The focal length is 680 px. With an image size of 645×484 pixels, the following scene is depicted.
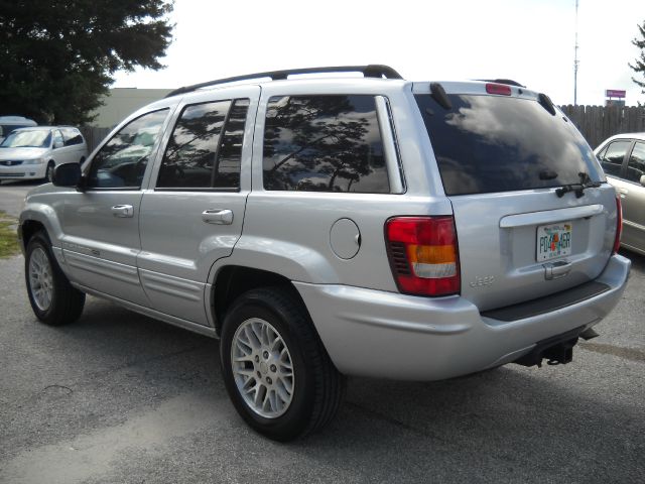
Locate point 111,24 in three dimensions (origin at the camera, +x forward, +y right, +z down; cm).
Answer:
(3341, -1031, -1060)

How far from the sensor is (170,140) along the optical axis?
425cm

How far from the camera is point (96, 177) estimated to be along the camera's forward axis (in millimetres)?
4902

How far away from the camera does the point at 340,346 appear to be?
3137mm

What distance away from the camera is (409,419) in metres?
3.72

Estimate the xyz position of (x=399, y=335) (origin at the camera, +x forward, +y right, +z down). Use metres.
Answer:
(2.95, 0.33, 0.40)

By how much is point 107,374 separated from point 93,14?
3167 cm

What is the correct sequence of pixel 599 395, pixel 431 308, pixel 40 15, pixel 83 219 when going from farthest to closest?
pixel 40 15, pixel 83 219, pixel 599 395, pixel 431 308

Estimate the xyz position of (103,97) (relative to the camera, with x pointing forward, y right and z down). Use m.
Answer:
(49.19, -15.75, -10.39)

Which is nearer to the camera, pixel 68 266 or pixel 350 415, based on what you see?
pixel 350 415

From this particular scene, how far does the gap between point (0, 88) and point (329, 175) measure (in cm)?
3060

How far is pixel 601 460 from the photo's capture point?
3.23 m

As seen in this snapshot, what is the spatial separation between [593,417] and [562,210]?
1.19 metres

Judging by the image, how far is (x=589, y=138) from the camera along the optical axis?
14570 mm

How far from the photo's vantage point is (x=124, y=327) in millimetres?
5570

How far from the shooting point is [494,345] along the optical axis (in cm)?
302

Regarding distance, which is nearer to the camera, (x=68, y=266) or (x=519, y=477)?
(x=519, y=477)

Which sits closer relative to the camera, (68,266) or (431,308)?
(431,308)

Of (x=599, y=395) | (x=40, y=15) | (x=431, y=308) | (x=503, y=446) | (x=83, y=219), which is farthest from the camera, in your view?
(x=40, y=15)

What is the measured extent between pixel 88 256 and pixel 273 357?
6.69 feet

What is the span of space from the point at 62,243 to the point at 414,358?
323cm

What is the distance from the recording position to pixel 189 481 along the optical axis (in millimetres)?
3096

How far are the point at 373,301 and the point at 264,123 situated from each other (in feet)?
4.05
